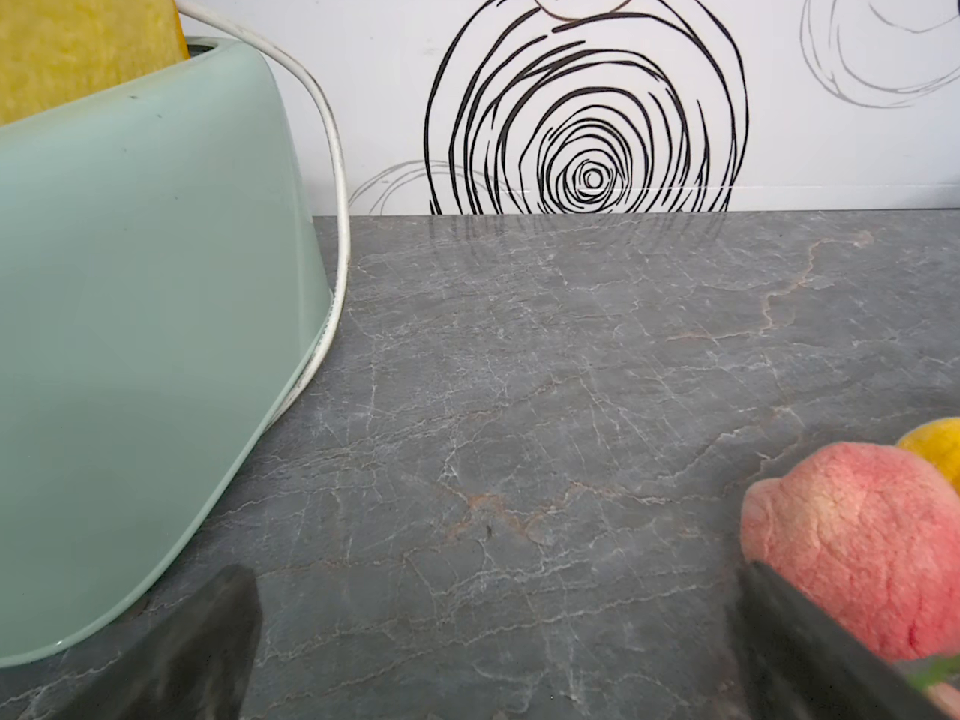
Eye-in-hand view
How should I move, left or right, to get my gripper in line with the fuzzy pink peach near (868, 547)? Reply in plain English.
My answer: right.
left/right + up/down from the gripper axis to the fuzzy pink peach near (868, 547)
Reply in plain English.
Go 11.9cm to the right and 4.9cm down.
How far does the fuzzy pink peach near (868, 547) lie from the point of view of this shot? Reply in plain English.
Maybe 15.9cm.
